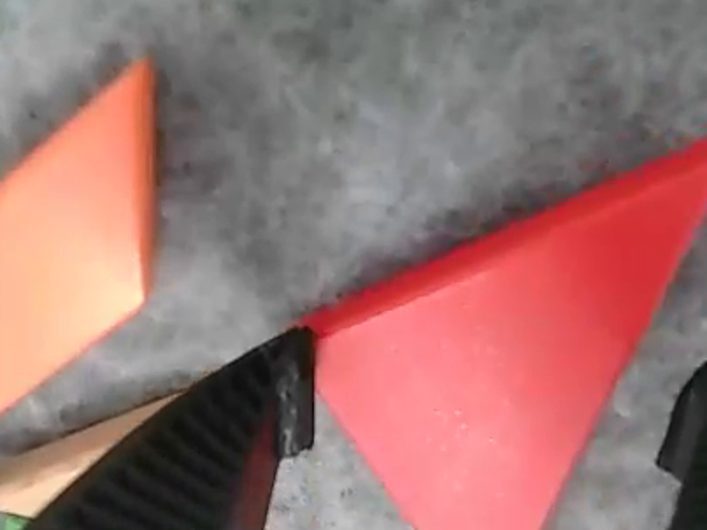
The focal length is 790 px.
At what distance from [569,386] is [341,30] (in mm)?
63

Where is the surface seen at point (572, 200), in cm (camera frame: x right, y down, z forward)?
(3.0, -0.9, 10.9)

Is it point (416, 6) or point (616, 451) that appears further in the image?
point (616, 451)

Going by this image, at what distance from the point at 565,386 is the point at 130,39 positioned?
0.259 ft

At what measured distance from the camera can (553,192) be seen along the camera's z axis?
4.38 inches

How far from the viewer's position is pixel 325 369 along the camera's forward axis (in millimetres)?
122

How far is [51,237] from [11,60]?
0.023 m

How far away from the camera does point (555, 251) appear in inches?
4.25

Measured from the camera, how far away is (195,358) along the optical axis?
13.2 cm

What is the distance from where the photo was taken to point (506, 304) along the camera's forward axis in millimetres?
114

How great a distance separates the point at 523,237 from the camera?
0.358ft

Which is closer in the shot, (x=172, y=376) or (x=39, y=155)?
(x=39, y=155)

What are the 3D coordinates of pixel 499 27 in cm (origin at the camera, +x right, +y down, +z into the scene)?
(1.8, -2.9, 9.7)

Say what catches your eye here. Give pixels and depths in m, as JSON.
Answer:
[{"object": "red triangle", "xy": [521, 376], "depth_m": 0.120}]

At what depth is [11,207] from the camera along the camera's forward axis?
0.103 meters

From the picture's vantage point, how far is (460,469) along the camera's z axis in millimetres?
132

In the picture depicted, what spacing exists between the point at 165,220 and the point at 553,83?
57 mm
